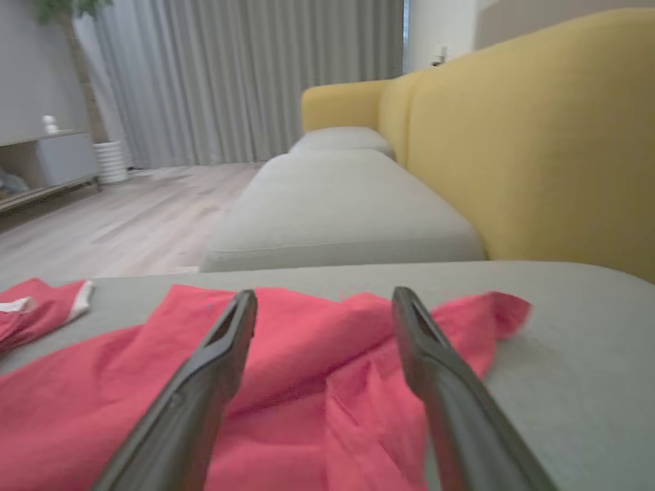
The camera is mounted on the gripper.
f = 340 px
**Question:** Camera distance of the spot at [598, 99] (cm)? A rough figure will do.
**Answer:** 47 cm.

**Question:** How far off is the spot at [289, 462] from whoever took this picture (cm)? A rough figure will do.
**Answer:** 17 cm.

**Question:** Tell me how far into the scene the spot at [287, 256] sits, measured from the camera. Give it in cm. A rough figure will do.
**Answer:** 62 cm.

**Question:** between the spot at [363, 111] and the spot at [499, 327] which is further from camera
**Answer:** The spot at [363, 111].

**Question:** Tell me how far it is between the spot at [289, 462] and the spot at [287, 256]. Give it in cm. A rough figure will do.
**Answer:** 46 cm.

